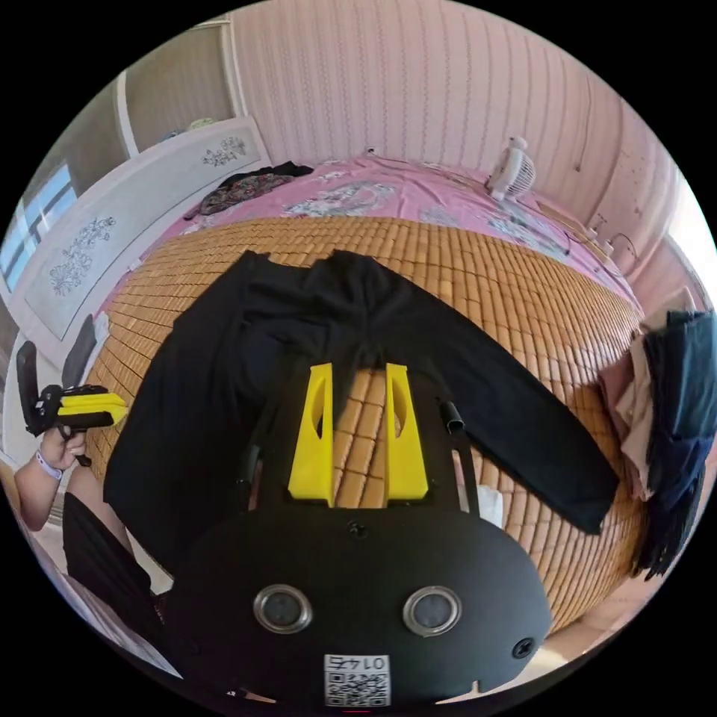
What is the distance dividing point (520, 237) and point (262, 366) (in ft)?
2.327

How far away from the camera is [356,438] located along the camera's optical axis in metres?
0.216

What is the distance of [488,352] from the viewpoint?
0.256 metres

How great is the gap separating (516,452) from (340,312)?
0.296 m

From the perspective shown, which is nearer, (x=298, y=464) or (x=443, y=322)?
(x=298, y=464)

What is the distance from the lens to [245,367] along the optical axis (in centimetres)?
25.8

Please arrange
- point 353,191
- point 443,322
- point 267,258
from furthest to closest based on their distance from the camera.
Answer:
point 353,191 > point 267,258 > point 443,322

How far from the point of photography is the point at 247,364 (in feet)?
0.854

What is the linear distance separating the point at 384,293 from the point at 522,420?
264 millimetres

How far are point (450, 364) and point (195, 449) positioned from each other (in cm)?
34.6

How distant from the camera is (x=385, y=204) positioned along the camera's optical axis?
508mm

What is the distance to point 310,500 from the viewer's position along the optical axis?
0.056 meters

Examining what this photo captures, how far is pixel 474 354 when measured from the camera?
255 millimetres

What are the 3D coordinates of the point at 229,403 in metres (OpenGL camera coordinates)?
(-0.166, -0.050, -0.234)

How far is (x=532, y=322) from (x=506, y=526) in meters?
0.311

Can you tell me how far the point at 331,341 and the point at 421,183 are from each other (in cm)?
79.9

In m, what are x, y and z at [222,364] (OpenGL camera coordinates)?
(-0.195, 0.000, -0.260)

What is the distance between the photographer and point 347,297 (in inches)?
12.36

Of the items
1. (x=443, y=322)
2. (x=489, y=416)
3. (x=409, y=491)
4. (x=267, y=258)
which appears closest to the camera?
(x=409, y=491)

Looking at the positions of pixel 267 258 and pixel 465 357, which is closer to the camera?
pixel 465 357

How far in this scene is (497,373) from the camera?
24.0cm

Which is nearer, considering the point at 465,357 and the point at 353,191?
the point at 465,357

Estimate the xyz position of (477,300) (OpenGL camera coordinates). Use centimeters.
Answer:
(19.5, 10.5, -30.3)
